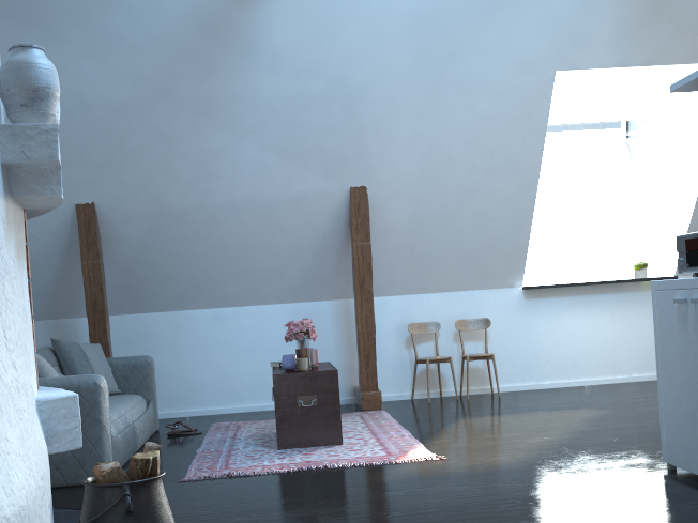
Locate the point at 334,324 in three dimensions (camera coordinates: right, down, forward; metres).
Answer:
(-0.13, 0.57, 8.57)

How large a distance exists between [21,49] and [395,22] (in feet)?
13.6

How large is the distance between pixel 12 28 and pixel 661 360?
4.91 metres

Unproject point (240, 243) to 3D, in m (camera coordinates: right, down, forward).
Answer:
(-0.92, -0.15, 8.09)

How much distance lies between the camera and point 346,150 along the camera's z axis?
7637 millimetres

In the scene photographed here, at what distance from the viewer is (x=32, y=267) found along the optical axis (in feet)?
26.3

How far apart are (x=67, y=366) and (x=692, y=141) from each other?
18.2ft

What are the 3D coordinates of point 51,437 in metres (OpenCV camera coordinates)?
(-1.08, 0.64, 3.42)

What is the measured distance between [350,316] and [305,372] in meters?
2.52

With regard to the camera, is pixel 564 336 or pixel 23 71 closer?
pixel 23 71

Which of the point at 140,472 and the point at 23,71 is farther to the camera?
the point at 140,472

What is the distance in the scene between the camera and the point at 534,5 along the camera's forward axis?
23.2 ft

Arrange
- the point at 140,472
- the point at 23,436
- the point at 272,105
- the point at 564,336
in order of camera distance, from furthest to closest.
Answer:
the point at 564,336
the point at 272,105
the point at 140,472
the point at 23,436

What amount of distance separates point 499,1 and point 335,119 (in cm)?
149

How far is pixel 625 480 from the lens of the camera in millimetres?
4377

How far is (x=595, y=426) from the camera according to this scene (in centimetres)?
615

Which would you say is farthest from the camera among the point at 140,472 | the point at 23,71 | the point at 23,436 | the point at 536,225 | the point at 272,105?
the point at 536,225

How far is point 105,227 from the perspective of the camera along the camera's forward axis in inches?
309

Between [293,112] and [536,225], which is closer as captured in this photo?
[293,112]

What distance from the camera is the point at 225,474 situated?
5.22m

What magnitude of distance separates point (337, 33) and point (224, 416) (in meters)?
3.40

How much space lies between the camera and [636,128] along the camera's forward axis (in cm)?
1487

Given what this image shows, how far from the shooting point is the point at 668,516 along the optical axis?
3657 mm
